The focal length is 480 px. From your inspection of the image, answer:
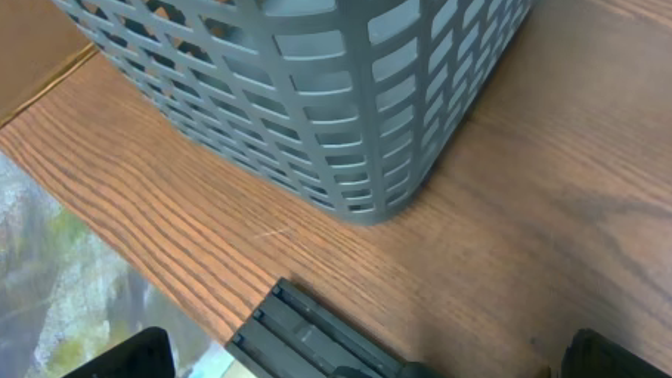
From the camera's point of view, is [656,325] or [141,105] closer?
[656,325]

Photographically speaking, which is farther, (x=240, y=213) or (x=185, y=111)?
(x=240, y=213)

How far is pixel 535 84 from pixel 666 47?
0.125 metres

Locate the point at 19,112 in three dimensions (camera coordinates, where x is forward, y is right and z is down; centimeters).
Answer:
(51.3, -32.8, -7.9)

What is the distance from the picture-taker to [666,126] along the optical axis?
36.9cm

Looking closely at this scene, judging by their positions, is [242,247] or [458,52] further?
[242,247]

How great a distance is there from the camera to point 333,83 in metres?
0.198

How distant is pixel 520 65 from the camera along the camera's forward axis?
0.425 m

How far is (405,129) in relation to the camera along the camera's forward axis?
0.246m

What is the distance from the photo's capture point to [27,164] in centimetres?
47.1

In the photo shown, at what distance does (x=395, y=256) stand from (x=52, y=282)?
298 millimetres

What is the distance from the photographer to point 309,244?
37.2 cm

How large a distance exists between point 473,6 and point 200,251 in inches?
10.64

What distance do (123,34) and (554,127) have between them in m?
0.322

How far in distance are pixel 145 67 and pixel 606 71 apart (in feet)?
1.219

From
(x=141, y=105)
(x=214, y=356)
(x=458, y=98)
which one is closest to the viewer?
(x=458, y=98)

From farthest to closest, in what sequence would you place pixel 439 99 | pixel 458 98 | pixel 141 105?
pixel 141 105 > pixel 458 98 > pixel 439 99

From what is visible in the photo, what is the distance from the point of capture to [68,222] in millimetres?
461

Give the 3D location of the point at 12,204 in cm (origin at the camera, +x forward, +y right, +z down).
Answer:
(47.9, -31.2, 1.5)

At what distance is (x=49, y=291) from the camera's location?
42.1cm

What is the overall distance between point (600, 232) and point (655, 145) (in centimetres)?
9.3

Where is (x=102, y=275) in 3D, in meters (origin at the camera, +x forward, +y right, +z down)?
(0.423, -0.200, 0.074)

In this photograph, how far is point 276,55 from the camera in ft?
0.607
